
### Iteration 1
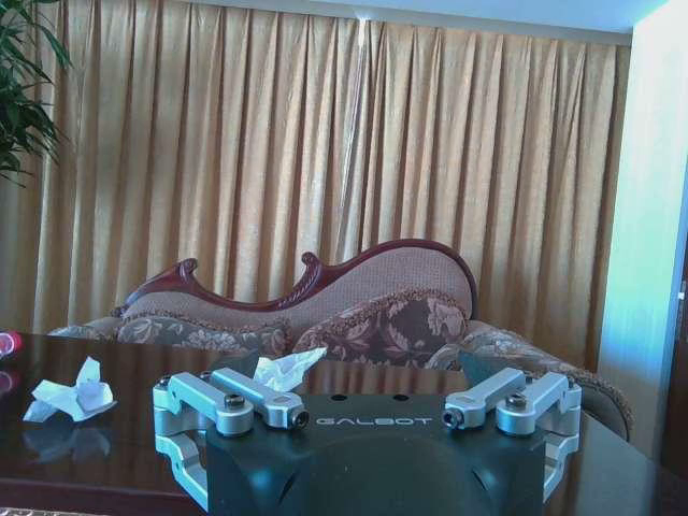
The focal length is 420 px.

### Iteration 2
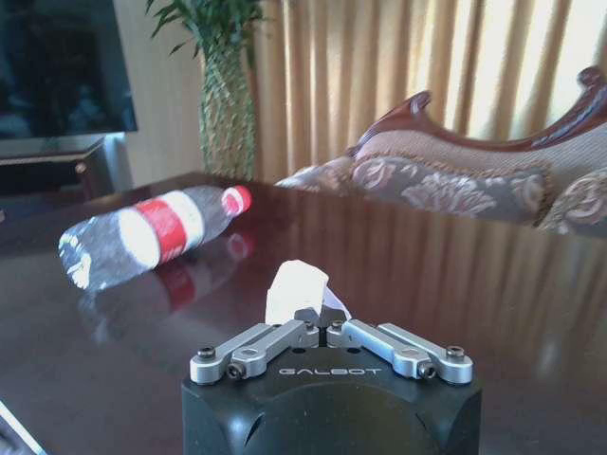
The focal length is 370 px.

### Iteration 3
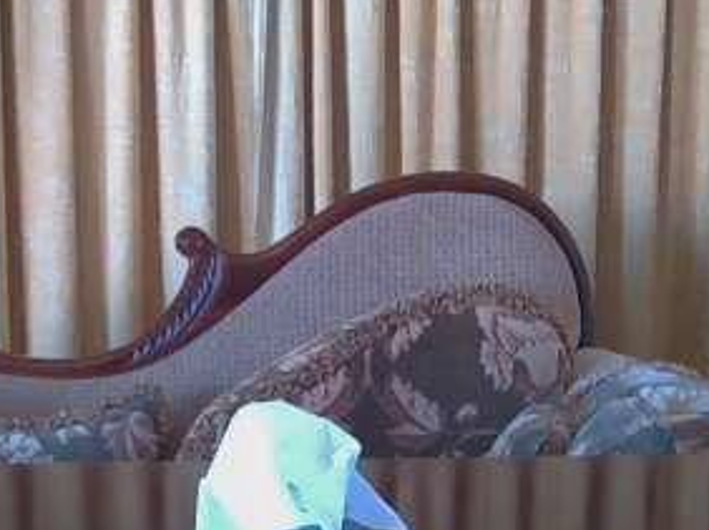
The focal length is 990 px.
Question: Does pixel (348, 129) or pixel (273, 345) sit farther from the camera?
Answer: Pixel (348, 129)

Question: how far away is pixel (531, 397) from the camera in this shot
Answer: 1.72 meters

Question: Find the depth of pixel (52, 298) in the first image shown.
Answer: 2.47 meters

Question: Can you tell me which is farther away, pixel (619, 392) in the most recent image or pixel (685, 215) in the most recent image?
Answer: Pixel (685, 215) in the most recent image

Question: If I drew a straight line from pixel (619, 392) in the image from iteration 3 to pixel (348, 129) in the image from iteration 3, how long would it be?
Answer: 1.15 meters

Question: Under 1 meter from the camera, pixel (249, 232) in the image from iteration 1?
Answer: No

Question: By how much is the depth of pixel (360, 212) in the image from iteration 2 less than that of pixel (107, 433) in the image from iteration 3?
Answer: 1.24 meters

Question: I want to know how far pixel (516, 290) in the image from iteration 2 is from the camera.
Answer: 0.31 meters

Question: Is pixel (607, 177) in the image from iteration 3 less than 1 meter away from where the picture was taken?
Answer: No

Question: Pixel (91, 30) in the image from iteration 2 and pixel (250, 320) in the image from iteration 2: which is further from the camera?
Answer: Pixel (91, 30) in the image from iteration 2

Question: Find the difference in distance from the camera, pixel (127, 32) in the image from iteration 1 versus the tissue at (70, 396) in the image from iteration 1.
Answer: 1.95 meters

